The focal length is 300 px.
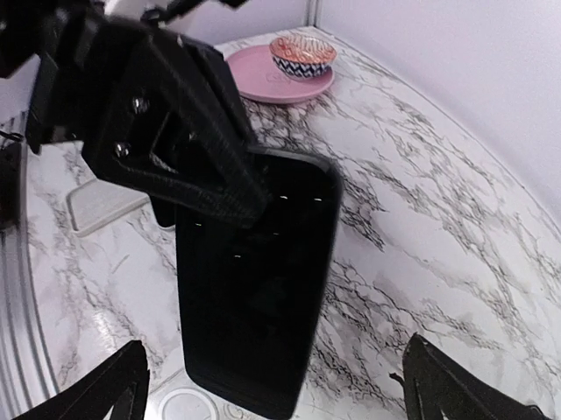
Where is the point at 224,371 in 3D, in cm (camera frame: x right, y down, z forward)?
(-2.6, 8.7, 14.4)

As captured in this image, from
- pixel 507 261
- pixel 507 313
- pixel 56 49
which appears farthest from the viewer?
pixel 507 261

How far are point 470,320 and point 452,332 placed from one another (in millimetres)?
30

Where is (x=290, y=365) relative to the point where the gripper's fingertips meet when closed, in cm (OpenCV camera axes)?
(0.7, 2.1, 3.4)

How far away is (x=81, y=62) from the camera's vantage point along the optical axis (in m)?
0.084

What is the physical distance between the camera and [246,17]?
62.2 centimetres

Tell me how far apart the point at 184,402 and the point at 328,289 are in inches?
7.08

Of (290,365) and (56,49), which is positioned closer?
(56,49)

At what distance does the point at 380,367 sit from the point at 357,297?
7.7 centimetres

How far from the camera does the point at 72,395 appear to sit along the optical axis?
0.181ft

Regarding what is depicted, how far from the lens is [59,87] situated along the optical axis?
3.52 inches

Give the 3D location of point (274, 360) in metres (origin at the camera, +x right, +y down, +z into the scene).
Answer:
(0.001, 0.072, 0.130)

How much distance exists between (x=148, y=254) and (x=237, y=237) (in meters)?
0.231

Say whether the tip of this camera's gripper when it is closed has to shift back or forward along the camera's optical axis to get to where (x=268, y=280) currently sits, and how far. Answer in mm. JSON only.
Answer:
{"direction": "forward", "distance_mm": 25}

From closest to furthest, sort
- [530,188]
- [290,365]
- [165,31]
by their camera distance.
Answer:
[165,31] < [290,365] < [530,188]

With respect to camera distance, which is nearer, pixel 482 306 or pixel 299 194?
pixel 299 194

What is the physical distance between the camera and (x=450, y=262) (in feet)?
1.049

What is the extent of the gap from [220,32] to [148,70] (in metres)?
0.632

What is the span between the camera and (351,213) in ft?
1.160

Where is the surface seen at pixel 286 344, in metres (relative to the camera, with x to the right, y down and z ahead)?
(0.006, 0.060, 0.125)

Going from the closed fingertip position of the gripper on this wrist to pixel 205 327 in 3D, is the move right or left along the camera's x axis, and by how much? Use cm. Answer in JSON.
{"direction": "left", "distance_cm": 3.5}

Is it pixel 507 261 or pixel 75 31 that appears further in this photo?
pixel 507 261

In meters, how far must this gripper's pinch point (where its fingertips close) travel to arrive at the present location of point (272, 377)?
0.051

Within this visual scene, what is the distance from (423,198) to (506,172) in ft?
0.707

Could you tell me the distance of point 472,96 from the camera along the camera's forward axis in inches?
17.78

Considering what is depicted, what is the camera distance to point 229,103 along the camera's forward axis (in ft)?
0.382

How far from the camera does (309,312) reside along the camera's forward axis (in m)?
0.117
